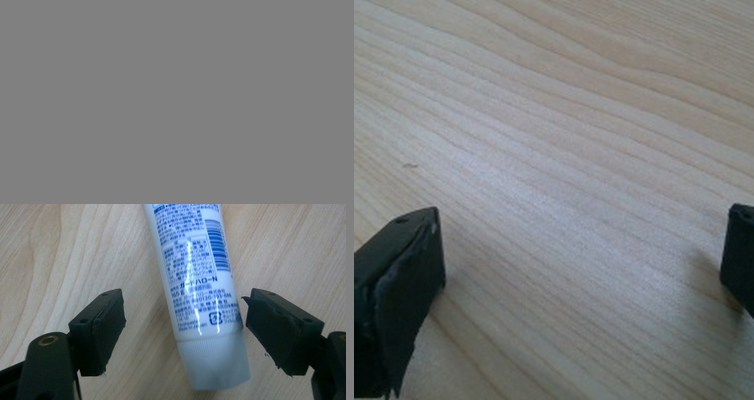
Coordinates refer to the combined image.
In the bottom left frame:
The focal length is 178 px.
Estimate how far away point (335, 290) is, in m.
0.124
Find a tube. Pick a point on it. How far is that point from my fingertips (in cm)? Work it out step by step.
Where the fingertips would meet: pixel (189, 305), depth ≈ 11.2 cm
Tube: pixel (200, 297), depth ≈ 9.0 cm
Ahead = object depth - fingertip depth = 9.0 - 11.2 = -2.2 cm
Right of the fingertips ≈ 0.4 cm
Down from the fingertips ≈ -0.4 cm
Straight-line distance = sqrt(ahead^2 + right^2 + down^2) = sqrt((-2.2)^2 + 0.4^2 + (-0.4)^2) = 2.3 cm
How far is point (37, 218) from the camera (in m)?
0.134
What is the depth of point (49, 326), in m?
0.129
